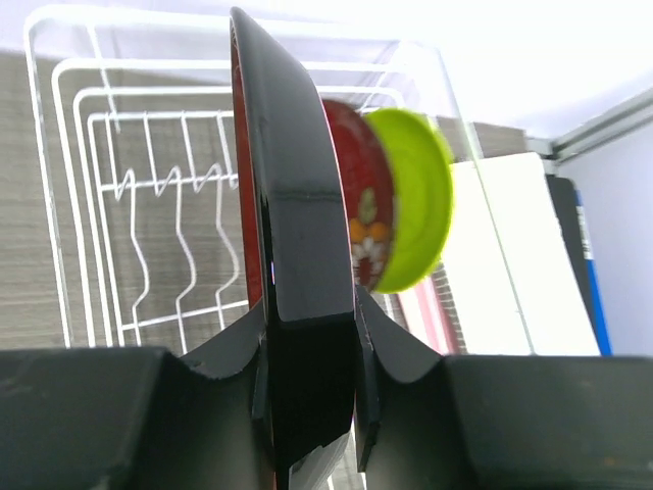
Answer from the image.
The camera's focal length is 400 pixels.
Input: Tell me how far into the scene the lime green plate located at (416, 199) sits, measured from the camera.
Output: Approx. 12.0 inches
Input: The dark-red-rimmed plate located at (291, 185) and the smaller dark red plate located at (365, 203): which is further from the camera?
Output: The smaller dark red plate
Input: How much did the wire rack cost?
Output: Can't tell from the photo.
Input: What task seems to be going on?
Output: The gripper seems to be placing a plate into, or taking it out of, a white dish rack.
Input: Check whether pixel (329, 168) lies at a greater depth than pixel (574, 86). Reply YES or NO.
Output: NO
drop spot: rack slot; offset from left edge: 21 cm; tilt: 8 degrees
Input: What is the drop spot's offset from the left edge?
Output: 21 cm
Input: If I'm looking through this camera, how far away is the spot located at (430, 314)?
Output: Approx. 15.8 inches
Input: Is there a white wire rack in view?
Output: Yes, there is.
